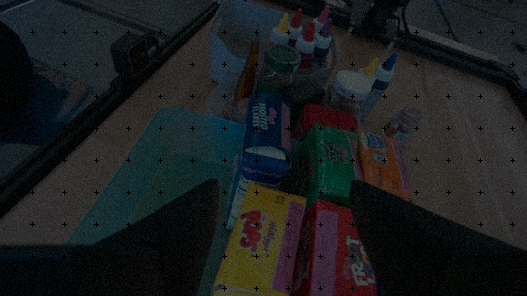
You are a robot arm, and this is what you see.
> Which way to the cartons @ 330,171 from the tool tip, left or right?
The answer is right.
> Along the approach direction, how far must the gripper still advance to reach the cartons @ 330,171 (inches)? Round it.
It's 3 inches.
